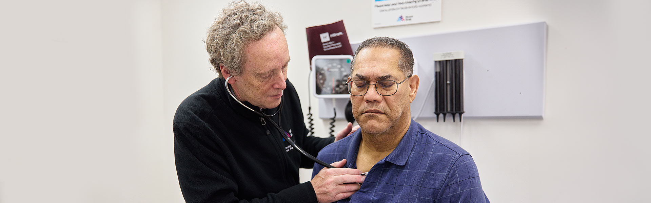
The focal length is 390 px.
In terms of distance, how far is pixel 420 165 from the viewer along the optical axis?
114 centimetres

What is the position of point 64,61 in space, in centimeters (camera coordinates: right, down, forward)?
(-112, -17, 168)

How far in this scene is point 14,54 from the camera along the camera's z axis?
4.90 feet

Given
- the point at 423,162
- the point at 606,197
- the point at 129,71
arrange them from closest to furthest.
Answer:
the point at 423,162 < the point at 606,197 < the point at 129,71

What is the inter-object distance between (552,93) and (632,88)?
0.86 feet

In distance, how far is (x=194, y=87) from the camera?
231 centimetres

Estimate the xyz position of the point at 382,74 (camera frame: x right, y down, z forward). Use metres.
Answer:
(0.17, -0.08, 1.14)

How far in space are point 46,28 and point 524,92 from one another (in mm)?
1994

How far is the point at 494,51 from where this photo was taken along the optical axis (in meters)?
1.65

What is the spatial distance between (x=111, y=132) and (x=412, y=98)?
57.9 inches

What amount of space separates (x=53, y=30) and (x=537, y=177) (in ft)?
6.96

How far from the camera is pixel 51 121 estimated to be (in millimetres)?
1623

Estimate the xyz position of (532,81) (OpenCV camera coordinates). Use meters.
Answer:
(0.84, -0.08, 1.59)

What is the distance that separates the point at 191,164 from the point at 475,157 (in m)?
1.21

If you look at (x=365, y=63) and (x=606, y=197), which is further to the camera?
(x=606, y=197)

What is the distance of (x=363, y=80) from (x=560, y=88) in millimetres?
911

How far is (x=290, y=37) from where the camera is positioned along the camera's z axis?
213 cm

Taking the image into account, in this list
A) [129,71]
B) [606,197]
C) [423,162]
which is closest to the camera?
[423,162]

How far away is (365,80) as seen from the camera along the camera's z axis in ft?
3.85

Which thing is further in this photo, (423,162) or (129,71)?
(129,71)

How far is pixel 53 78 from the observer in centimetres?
164

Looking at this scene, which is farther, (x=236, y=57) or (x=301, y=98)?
(x=301, y=98)

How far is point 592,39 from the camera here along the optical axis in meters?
1.51
